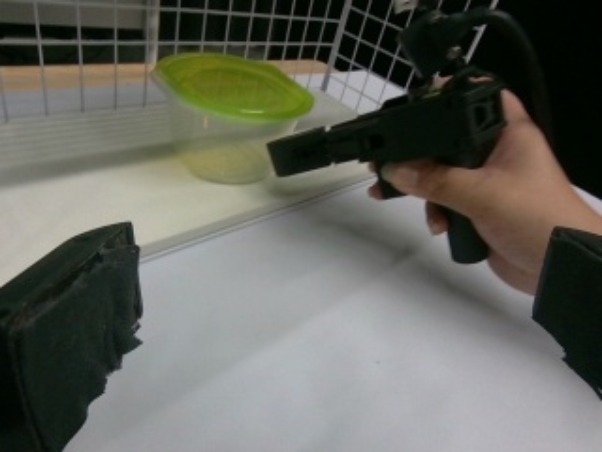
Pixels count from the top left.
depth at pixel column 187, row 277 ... 0.24 m
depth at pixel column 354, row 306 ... 0.26 m
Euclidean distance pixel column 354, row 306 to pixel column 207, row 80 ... 0.19 m
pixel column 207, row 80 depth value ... 0.29 m
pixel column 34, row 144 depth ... 0.27 m
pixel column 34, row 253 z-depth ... 0.20 m
